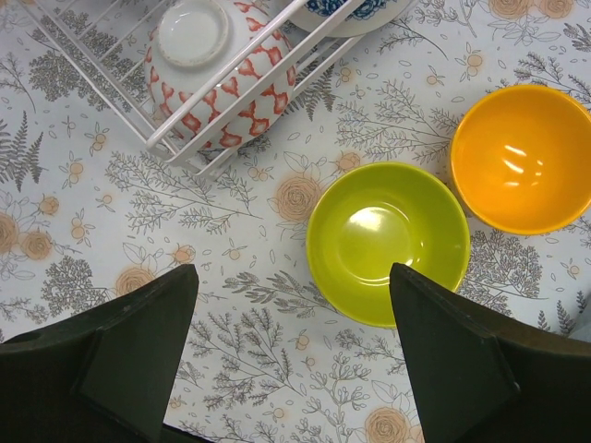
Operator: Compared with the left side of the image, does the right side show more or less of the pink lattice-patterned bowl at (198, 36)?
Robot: less
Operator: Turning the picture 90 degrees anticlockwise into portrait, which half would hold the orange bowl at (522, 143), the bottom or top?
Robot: top
